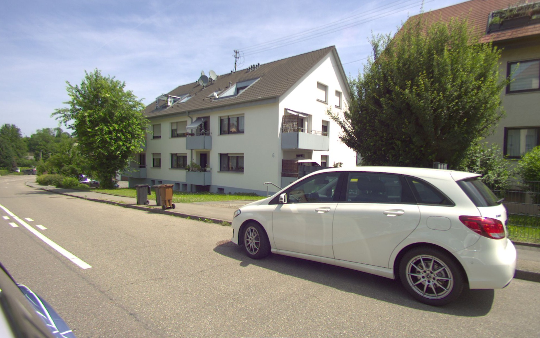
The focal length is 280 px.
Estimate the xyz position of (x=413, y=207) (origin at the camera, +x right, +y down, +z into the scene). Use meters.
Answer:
(1.73, 0.45, 3.29)

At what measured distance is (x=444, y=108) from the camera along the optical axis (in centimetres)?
683

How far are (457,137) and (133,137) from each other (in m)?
22.4

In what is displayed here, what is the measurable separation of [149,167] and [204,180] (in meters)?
9.34

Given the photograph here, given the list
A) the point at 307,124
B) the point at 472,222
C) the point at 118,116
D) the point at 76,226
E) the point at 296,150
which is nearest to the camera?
the point at 472,222

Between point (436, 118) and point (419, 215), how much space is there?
4810 millimetres

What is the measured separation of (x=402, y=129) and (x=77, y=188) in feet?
95.7

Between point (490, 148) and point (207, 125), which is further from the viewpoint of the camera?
point (207, 125)

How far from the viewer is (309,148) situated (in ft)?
57.6

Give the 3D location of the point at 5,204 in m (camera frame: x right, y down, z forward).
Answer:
(-14.80, 2.01, 15.94)

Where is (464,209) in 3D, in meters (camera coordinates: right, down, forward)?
(2.14, 0.43, 3.02)

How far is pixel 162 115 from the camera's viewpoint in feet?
82.7

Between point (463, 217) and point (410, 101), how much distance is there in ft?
19.1

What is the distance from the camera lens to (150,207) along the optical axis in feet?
41.0

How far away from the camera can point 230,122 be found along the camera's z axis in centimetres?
2045

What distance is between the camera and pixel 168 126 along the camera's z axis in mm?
24920

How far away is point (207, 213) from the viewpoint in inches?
397

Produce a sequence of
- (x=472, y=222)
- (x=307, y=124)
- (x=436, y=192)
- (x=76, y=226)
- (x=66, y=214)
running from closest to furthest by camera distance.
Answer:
(x=472, y=222), (x=436, y=192), (x=76, y=226), (x=66, y=214), (x=307, y=124)

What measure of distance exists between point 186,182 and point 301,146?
10.1 m

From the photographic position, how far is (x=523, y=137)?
1163 centimetres

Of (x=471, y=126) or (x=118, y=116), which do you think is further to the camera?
(x=118, y=116)

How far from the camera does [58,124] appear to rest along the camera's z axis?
2068cm

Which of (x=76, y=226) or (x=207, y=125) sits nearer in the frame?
(x=76, y=226)
